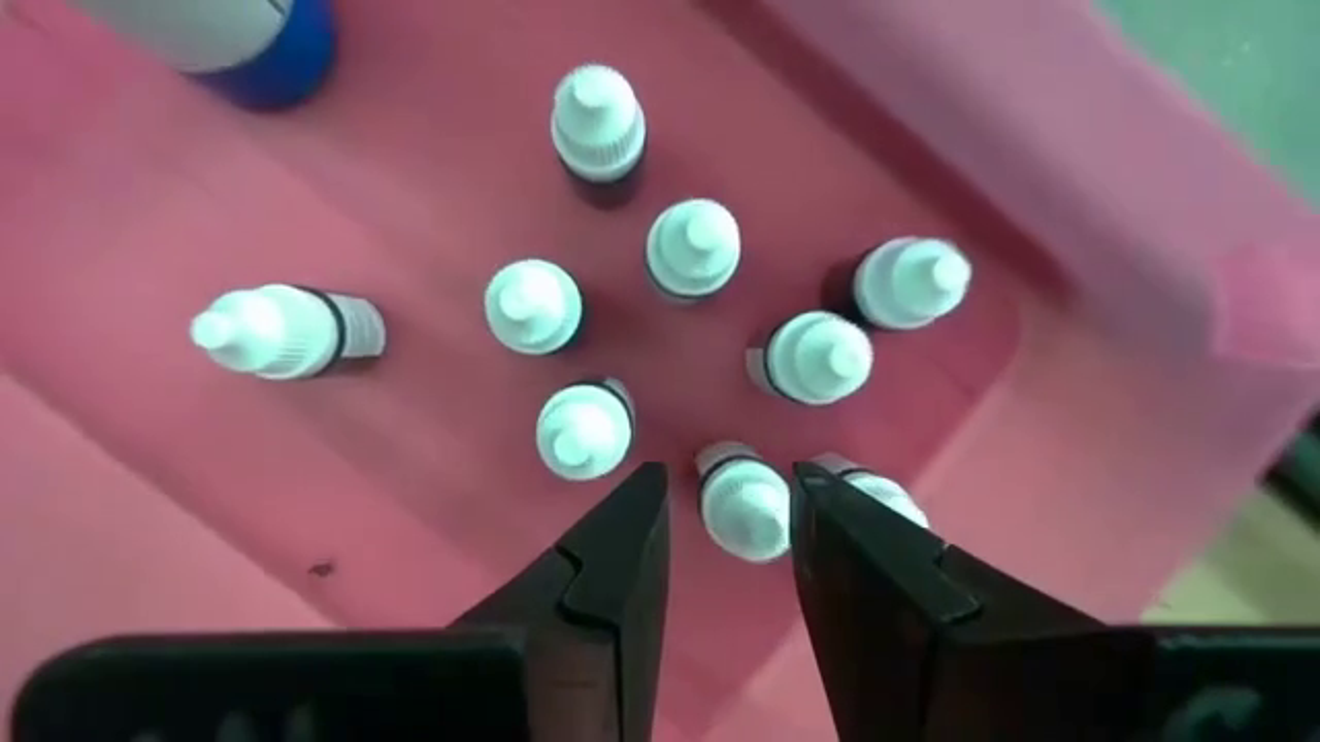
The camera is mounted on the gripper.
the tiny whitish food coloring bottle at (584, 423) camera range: 115 millimeters
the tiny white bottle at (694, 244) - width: 17 millimeters
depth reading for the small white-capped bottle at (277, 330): 113 millimeters
